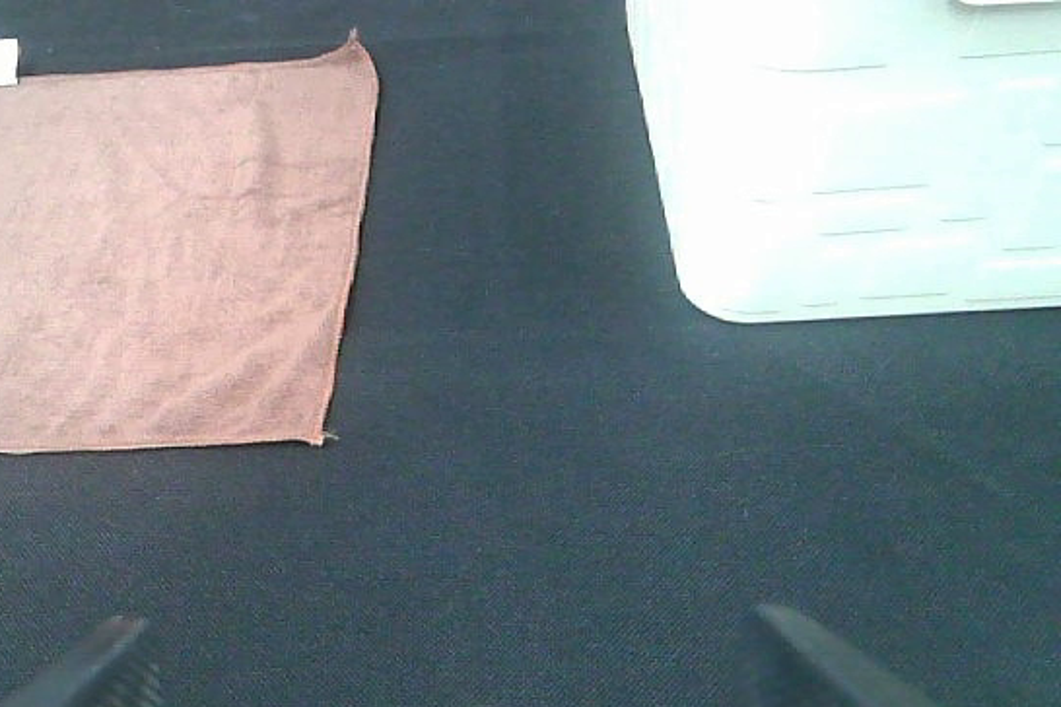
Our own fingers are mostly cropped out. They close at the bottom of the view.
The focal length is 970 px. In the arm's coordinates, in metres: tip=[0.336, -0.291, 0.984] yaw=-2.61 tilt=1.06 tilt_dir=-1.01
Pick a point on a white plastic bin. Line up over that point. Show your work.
White plastic bin: pixel (848, 158)
Going straight down, the gripper lands: below the image
Offset right in the image ~ 0.157 m
Offset up in the image ~ 0.269 m
Image right, in the arm's axes = (cos(yaw), sin(yaw)) = (cos(-2.61), sin(-2.61)) = (-0.862, -0.507)
Image up, in the arm's axes = (-sin(yaw), cos(yaw)) = (0.507, -0.862)
Move = offset right * image right + offset up * image up = 0.157 * (-0.862, -0.507) + 0.269 * (0.507, -0.862) = (0.001, -0.311) m
Goal = tip + move = (0.336, -0.291) + (0.001, -0.311) = (0.337, -0.602) m
Length of the move = sqrt(0.001**2 + (-0.311)**2) = 0.311 m
Already lined up (within 0.02 m)? 0.311 >= 0.02, so no
